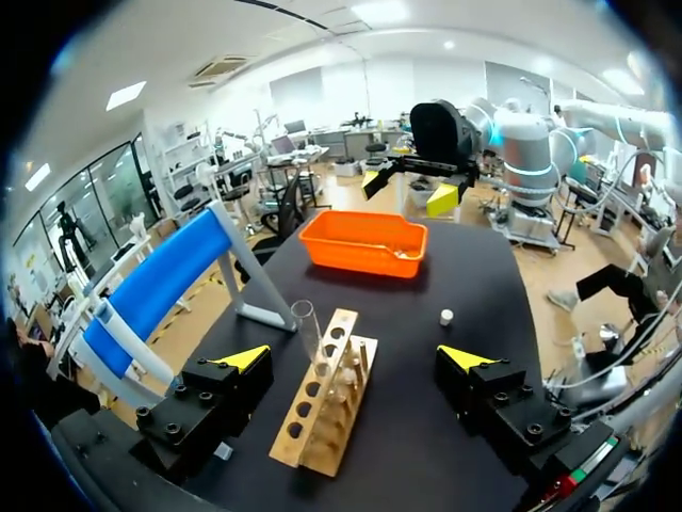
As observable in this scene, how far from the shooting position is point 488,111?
264 mm

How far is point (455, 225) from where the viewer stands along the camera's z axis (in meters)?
0.674

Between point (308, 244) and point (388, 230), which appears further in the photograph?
point (388, 230)

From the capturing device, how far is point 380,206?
103.15 inches

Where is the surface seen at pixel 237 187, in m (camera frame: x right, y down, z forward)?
(-1.204, -0.842, 2.057)

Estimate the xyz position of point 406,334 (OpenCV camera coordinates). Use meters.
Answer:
(0.101, 0.124, 0.397)

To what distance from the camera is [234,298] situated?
1.438 ft

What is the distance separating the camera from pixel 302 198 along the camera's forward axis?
271.2 centimetres

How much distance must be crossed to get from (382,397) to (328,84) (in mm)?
5870

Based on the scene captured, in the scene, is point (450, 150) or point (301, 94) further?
point (301, 94)

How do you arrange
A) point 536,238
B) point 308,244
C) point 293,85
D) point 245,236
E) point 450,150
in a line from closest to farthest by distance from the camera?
point 450,150 < point 308,244 < point 536,238 < point 245,236 < point 293,85

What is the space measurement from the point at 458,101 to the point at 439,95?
42.5cm

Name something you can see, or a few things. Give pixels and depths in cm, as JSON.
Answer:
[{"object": "rack", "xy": [325, 389], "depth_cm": 25.1}]

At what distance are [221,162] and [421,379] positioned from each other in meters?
5.300

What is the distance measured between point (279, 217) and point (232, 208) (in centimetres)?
286.6

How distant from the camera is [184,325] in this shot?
4.715 ft

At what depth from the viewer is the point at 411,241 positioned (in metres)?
0.583

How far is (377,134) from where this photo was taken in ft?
11.683
